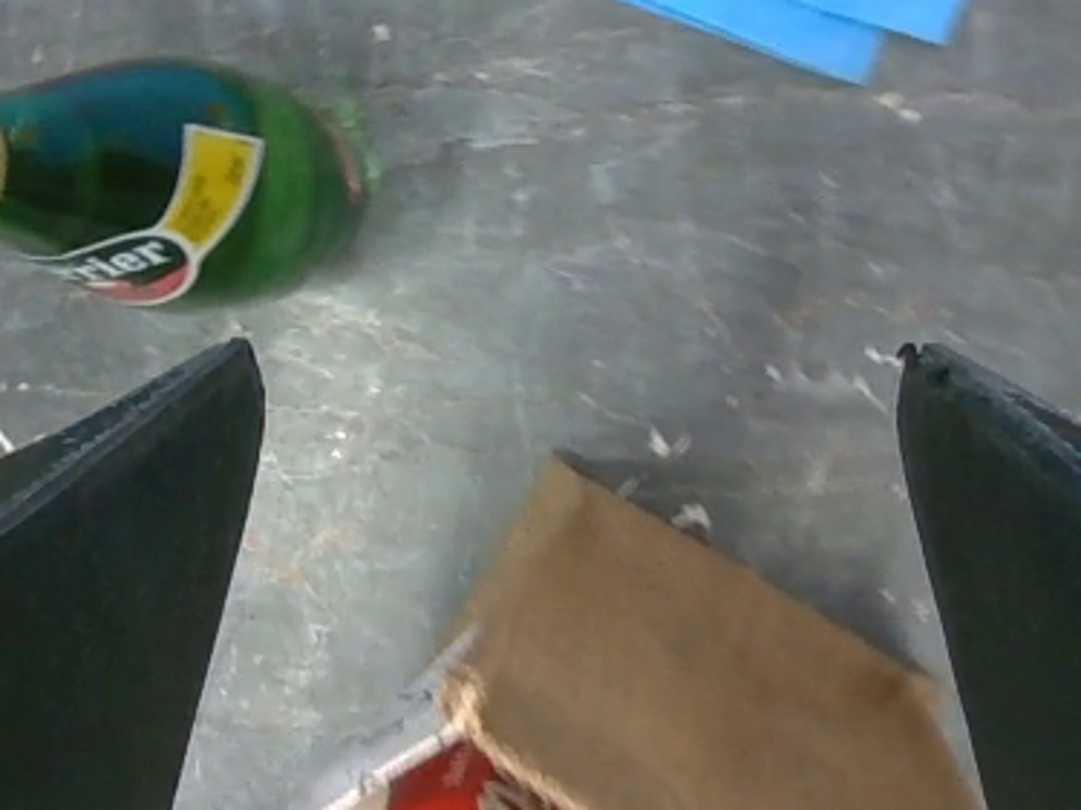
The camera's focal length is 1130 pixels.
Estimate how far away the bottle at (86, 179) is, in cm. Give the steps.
Physical span ≈ 4.8 cm
Edges: (86, 70), (86, 289)
Span in pixels = 289 - 70 = 219 px
Depth = focal length · physical span / span in pixels = 1130 · 4.8 / 219 = 24.8 cm
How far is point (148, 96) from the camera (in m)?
0.246
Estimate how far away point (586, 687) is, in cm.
22.6
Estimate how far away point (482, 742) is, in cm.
20.0
